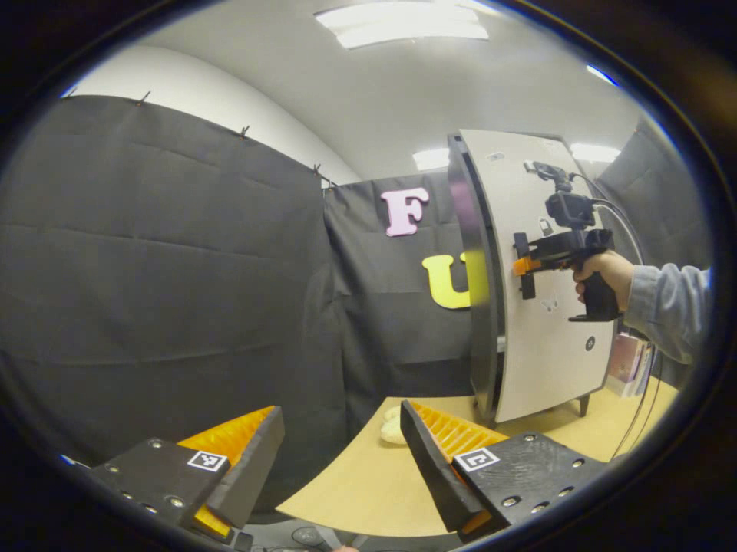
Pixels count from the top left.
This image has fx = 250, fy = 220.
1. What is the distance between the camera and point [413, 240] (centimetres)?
Approximately 137.2 centimetres
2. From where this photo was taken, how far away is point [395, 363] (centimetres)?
Approximately 115.4 centimetres
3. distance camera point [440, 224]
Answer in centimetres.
Approximately 137.4 centimetres
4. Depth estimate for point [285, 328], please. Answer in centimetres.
Approximately 94.7 centimetres
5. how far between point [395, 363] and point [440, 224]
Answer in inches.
Approximately 36.0 inches
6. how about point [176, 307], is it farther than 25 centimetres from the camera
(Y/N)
Y
